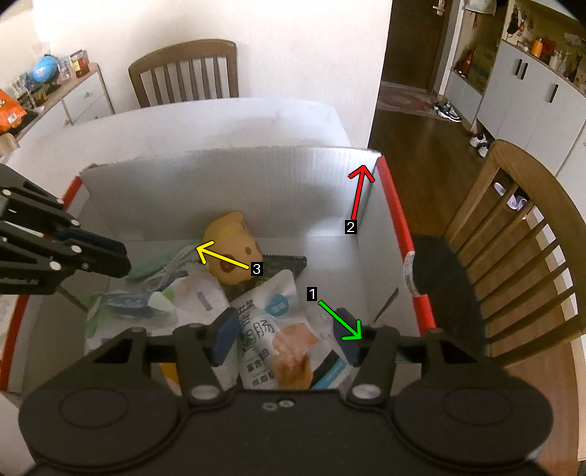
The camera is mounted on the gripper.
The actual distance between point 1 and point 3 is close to 216 mm.
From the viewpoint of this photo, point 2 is 210 mm away.
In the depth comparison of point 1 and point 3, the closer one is point 1.
